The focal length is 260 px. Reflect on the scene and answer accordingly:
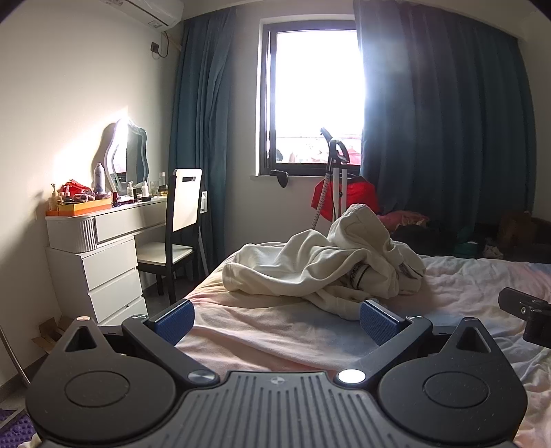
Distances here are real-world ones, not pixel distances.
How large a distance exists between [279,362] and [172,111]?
2223 mm

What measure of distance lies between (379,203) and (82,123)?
78.06 inches

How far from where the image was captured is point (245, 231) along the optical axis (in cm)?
207.3

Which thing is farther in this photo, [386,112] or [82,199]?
[386,112]

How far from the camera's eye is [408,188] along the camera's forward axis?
1.599 m

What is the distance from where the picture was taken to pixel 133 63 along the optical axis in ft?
4.310

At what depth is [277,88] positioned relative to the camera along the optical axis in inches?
74.51

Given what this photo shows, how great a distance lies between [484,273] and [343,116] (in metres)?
1.607

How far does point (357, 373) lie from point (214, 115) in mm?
2154

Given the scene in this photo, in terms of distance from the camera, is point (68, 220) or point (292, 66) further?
point (292, 66)

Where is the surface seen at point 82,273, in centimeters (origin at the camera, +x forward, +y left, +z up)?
(85.2, 83.6, -14.3)

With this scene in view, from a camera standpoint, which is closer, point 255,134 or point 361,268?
point 361,268

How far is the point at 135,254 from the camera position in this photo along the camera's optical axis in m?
1.168

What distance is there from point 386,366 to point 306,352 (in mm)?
331

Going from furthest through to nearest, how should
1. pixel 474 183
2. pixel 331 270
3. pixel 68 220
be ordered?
pixel 474 183
pixel 68 220
pixel 331 270

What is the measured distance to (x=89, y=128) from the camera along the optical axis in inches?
44.41

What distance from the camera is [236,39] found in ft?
5.603

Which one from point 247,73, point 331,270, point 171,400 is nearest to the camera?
point 171,400

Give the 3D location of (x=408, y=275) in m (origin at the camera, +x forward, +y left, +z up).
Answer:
(0.545, -0.306, -0.085)

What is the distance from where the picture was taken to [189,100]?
1.808 meters

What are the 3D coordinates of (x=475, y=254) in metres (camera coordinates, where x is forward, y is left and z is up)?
(1.096, -1.075, -0.081)

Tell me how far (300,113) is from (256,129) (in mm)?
389

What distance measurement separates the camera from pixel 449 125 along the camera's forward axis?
1.422 m
